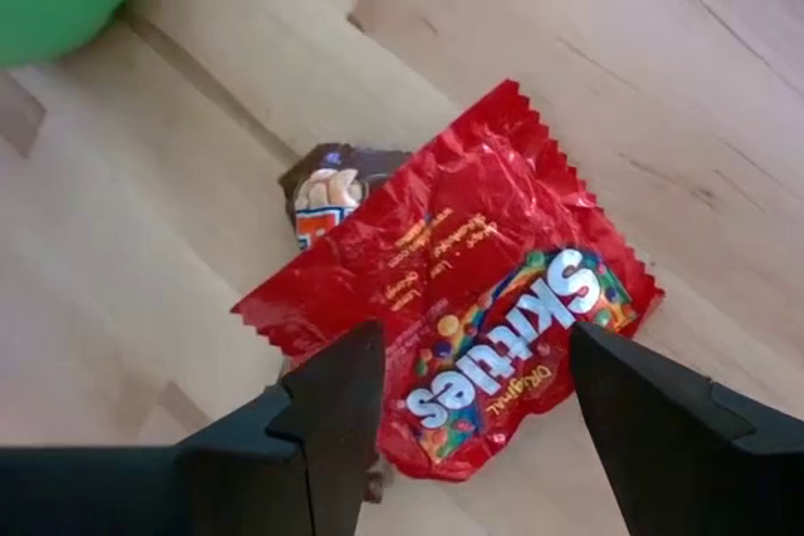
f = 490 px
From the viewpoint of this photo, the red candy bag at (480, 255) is 11.4 cm away.
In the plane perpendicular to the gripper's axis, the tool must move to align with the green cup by 12.5 cm left and 6.9 cm up.
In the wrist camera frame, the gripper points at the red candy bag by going up.
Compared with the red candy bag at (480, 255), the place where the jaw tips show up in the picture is lower.
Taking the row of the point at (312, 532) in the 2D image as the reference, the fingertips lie above it.
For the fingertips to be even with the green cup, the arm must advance 4.9 cm.
